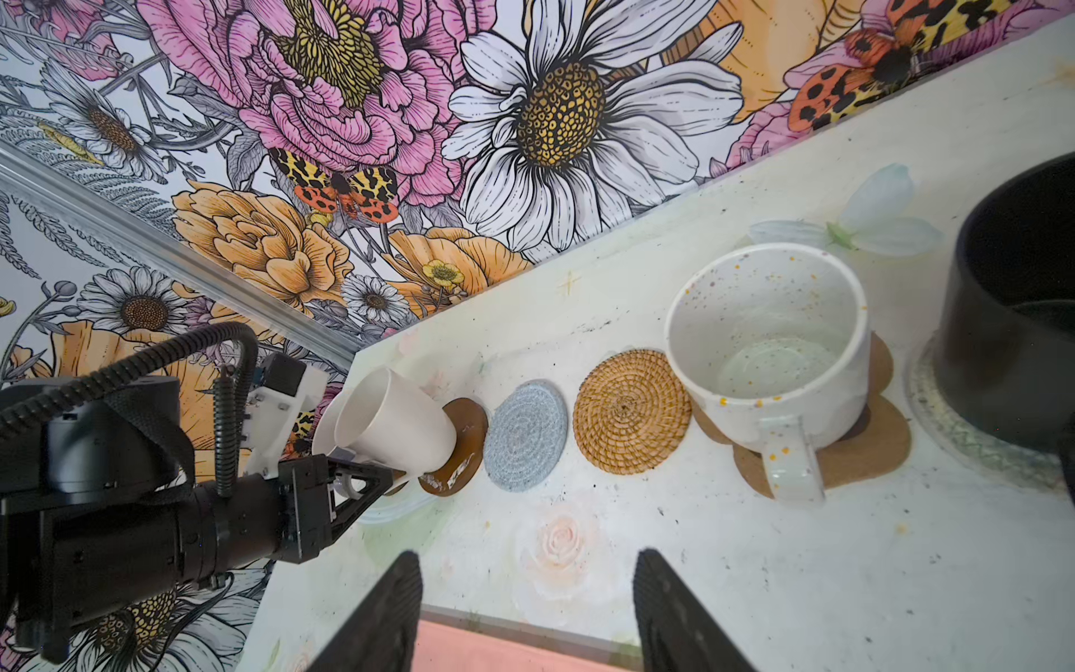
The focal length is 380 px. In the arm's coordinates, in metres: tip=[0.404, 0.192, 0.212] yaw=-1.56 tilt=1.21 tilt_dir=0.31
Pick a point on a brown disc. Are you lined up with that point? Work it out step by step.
Brown disc: pixel (468, 433)
Going straight down, the gripper lands at: (732, 618)
Offset right in the image ~ -0.226 m
Offset up in the image ~ 0.175 m
Image right, in the arm's axes = (cos(yaw), sin(yaw)) = (cos(-1.56), sin(-1.56)) = (0.011, -1.000)
Image up, in the arm's axes = (-sin(yaw), cos(yaw)) = (1.000, 0.011)
Move = offset right * image right + offset up * image up = -0.226 * (0.011, -1.000) + 0.175 * (1.000, 0.011) = (0.173, 0.228) m
New position = tip + move = (0.404, 0.192) + (0.173, 0.228) = (0.577, 0.420) m
Distance to move = sqrt(0.173**2 + 0.228**2) = 0.286 m
Lined up (within 0.02 m)? 0.286 >= 0.02, so no
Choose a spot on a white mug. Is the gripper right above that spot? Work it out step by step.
White mug: pixel (395, 427)
Going straight down, the gripper lands at: (732, 618)
Offset right in the image ~ -0.229 m
Offset up in the image ~ 0.148 m
Image right, in the arm's axes = (cos(yaw), sin(yaw)) = (cos(-1.56), sin(-1.56)) = (0.011, -1.000)
Image up, in the arm's axes = (-sin(yaw), cos(yaw)) = (1.000, 0.011)
Move = offset right * image right + offset up * image up = -0.229 * (0.011, -1.000) + 0.148 * (1.000, 0.011) = (0.145, 0.231) m
New position = tip + move = (0.404, 0.192) + (0.145, 0.231) = (0.549, 0.423) m
Distance to move = sqrt(0.145**2 + 0.231**2) = 0.273 m
Lined up (within 0.02 m)? 0.273 >= 0.02, so no
